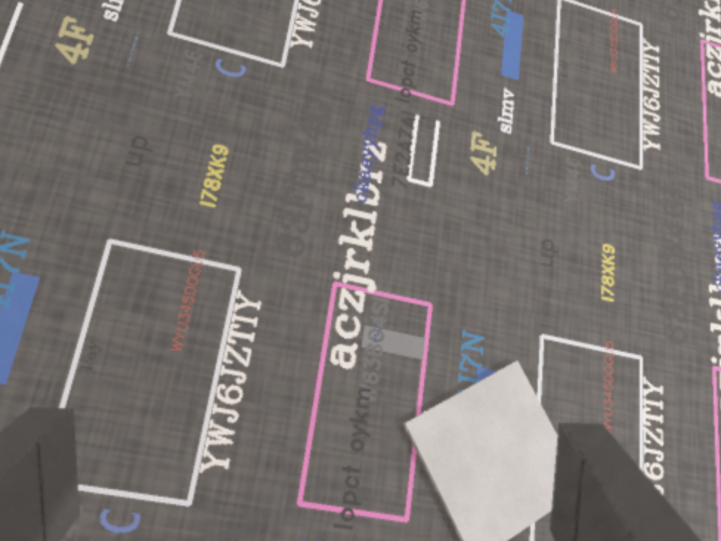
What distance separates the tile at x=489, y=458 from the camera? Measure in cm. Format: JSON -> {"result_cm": 34.9}
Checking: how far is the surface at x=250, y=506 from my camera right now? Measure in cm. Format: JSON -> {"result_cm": 31.6}
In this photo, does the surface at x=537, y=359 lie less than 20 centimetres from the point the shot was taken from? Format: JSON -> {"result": false}
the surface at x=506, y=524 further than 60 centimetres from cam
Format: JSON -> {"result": false}
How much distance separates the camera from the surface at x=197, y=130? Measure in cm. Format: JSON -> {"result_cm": 35.6}
